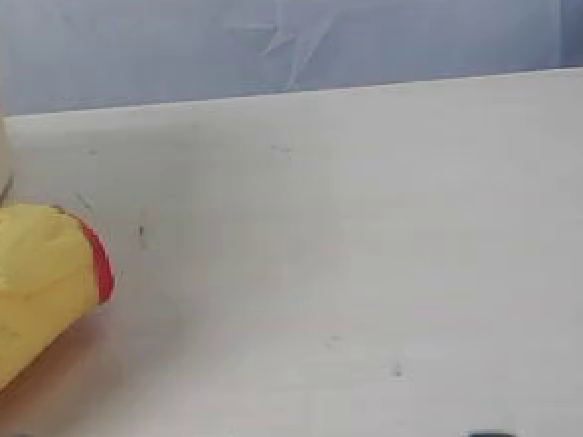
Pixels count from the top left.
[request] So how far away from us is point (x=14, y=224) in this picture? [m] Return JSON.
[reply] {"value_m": 0.405}
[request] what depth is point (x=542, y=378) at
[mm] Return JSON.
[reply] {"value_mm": 413}
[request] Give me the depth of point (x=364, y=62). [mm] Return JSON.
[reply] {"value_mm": 809}
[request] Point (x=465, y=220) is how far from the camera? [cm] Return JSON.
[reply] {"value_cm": 52.6}
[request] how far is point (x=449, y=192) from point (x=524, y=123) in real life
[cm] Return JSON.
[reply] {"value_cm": 10.1}
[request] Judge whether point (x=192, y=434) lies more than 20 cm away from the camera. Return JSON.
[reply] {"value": true}
